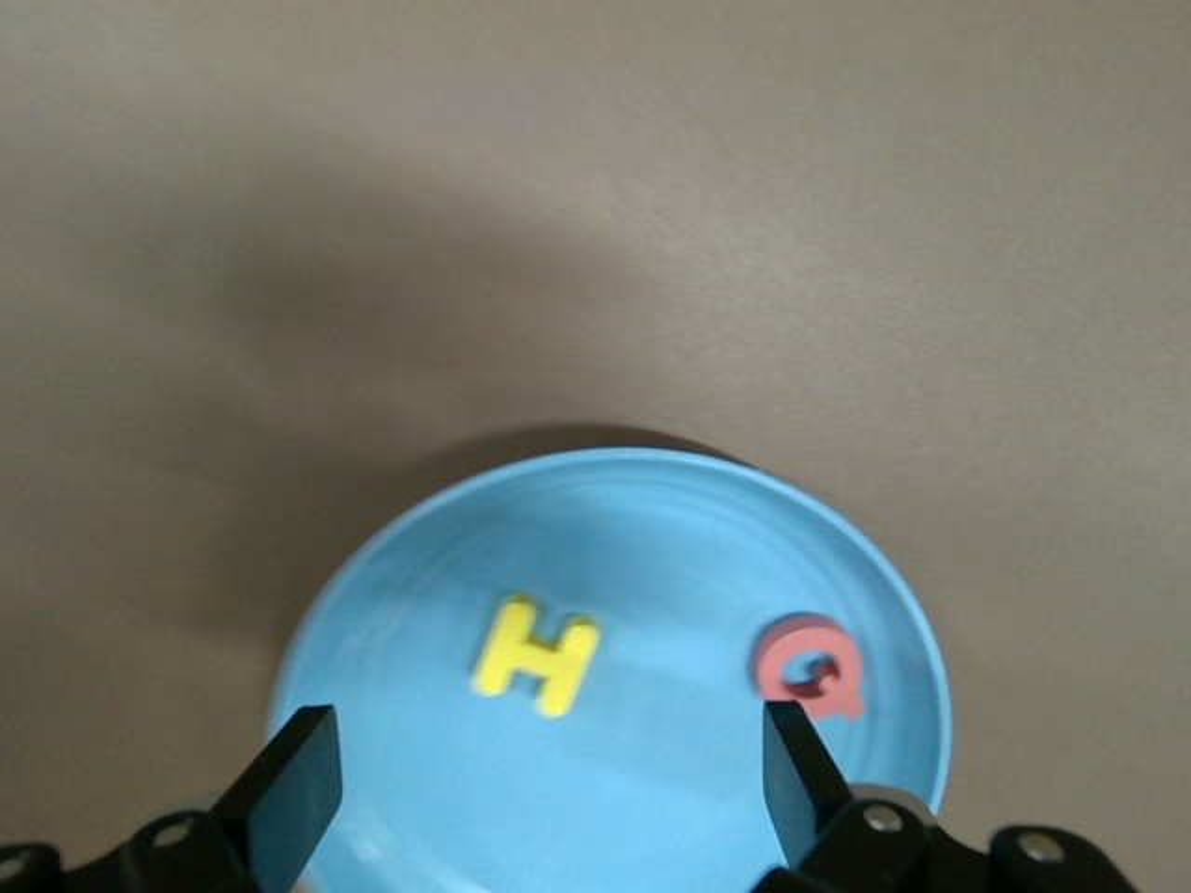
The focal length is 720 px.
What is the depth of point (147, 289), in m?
0.194
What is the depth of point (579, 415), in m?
0.208
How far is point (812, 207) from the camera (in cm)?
19.7
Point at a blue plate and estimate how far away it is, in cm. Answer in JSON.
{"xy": [572, 752], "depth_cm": 23.1}
